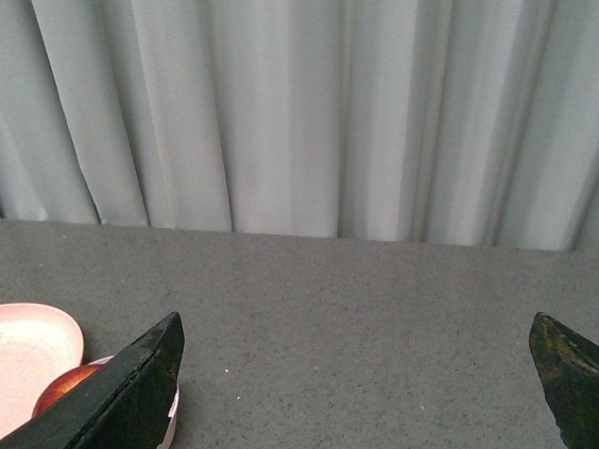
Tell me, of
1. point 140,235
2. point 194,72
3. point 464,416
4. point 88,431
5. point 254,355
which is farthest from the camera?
point 140,235

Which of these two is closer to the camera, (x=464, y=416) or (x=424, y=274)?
(x=464, y=416)

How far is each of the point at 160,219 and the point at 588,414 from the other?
27.77 inches

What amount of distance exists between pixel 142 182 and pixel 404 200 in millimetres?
420

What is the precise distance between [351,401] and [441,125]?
41.4cm

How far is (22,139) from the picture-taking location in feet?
2.135

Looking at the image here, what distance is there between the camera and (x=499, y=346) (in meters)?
0.470

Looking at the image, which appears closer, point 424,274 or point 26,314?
point 26,314

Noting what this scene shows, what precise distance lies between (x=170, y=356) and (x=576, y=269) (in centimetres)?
65.8

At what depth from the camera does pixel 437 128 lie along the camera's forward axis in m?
0.623

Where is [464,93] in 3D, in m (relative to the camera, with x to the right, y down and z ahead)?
(0.232, -0.183, 0.585)

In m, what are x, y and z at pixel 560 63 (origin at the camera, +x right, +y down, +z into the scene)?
(0.349, -0.216, 0.552)

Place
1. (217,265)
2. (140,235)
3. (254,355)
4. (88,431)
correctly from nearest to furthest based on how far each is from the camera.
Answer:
(88,431)
(254,355)
(217,265)
(140,235)

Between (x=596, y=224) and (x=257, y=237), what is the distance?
540 mm

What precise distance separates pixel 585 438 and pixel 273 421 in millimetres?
361

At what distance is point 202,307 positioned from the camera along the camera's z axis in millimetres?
542

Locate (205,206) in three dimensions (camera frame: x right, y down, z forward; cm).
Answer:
(-15.1, -2.9, 68.6)

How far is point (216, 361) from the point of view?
0.465 metres

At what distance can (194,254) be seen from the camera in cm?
64.2

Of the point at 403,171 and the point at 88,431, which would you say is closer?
the point at 88,431

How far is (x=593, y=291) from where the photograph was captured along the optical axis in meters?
0.549

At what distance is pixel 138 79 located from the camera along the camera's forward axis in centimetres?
59.8

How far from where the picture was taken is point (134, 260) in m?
0.634
